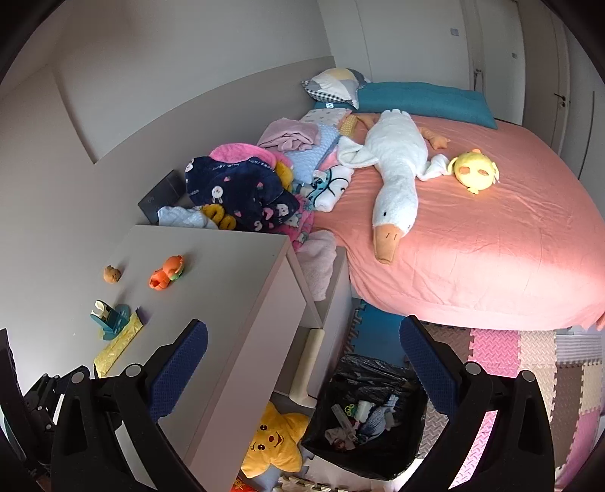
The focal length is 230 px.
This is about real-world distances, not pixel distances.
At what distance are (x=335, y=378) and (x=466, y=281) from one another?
1.760 feet

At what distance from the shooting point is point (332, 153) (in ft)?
2.858

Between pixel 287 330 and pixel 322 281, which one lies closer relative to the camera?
pixel 287 330

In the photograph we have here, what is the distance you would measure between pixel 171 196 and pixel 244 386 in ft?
1.988

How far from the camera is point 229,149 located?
2.053 ft

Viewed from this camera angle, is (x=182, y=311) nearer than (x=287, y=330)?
Yes

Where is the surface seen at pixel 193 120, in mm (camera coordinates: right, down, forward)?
(-378, -463, 643)

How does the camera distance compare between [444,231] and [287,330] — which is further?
[444,231]

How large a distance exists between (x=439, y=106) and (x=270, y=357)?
1.772m

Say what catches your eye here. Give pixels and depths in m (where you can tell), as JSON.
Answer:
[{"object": "black bag-lined trash bin", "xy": [373, 416], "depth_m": 0.662}, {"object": "foam puzzle-mat floor", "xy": [537, 363]}]

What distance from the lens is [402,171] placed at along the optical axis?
702mm

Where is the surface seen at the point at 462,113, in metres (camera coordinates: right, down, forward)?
(1.121, -0.991, 1.112)

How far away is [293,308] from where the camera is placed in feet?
1.302

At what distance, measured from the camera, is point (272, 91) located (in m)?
1.033

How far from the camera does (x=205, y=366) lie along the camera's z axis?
9.06 inches

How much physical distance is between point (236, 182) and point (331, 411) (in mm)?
827

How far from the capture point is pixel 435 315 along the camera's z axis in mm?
793

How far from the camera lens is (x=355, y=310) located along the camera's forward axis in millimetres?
1029
